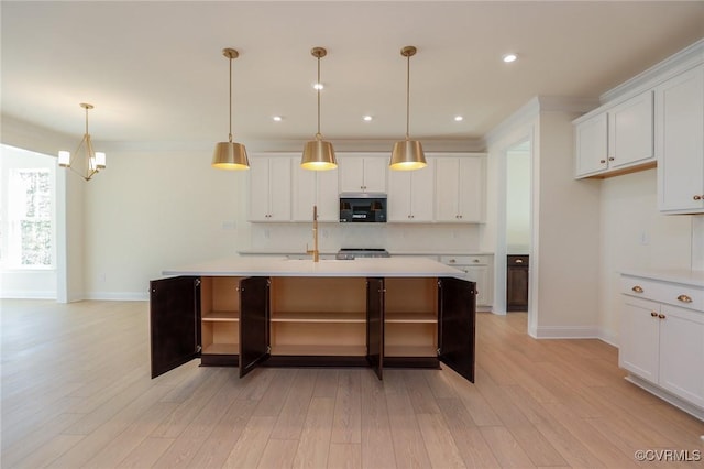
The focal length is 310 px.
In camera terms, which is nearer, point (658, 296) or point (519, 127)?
point (658, 296)

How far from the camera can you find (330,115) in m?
3.91

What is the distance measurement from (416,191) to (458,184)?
653 millimetres

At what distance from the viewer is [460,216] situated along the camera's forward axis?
488 cm

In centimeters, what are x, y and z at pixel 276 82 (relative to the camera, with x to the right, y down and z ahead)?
(-73, -147, 304)

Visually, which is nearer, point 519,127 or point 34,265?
point 519,127

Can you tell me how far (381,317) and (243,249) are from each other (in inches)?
141

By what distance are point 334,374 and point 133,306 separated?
398 centimetres

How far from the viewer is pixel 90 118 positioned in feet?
13.4

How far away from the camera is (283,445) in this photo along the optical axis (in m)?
1.74

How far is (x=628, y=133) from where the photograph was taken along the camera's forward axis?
2740 mm

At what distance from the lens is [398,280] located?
2.80 meters

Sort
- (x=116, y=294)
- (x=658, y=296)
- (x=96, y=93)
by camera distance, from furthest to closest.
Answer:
(x=116, y=294) > (x=96, y=93) > (x=658, y=296)

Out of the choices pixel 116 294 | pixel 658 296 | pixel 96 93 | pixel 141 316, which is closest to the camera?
pixel 658 296

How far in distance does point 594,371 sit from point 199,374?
3.31 metres

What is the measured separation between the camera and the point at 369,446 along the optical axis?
5.69ft

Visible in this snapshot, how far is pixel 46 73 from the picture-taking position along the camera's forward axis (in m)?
2.89

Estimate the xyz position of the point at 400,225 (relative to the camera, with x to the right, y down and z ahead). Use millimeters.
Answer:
(800, -153, 5141)

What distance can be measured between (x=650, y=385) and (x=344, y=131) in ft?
13.7

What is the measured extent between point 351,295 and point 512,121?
308 cm

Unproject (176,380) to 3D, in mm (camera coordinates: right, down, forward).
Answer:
(-1399, 1162, 2508)

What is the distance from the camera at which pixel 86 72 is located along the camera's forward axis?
2.87m

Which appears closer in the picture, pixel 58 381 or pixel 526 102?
pixel 58 381
